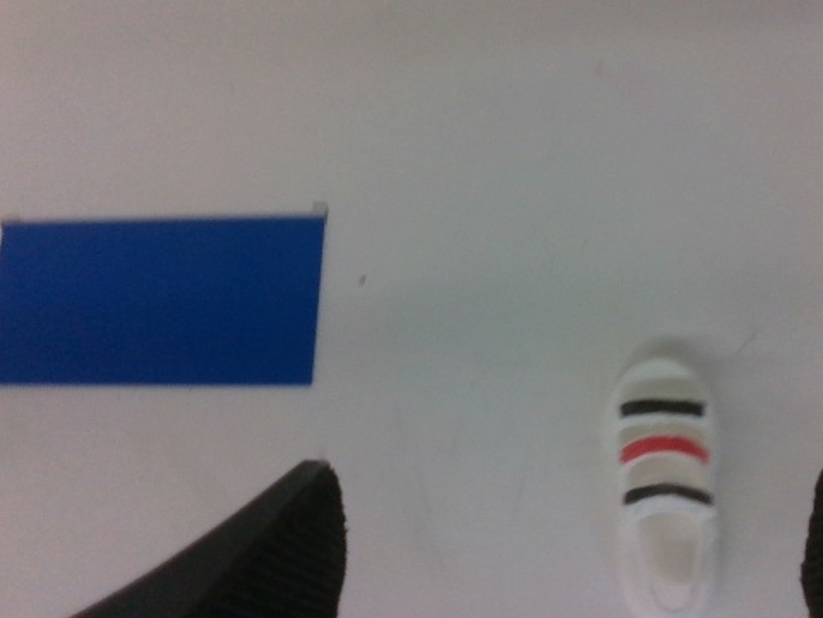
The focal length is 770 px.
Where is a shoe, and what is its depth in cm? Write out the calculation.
Pixel: (666, 476)
Endpoints: (619, 488), (713, 484)
Apparent size = sqrt((713 - 619)**2 + (488 - 484)**2) = 94 px
Actual size ~ 4.5 cm
Distance = focal length * actual size / apparent size = 770 * 4.5 / 94 = 36.9 cm
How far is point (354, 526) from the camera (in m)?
0.42
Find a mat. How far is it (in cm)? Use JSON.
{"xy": [153, 299], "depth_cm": 47.2}
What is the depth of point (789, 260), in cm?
42.0
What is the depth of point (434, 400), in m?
0.43
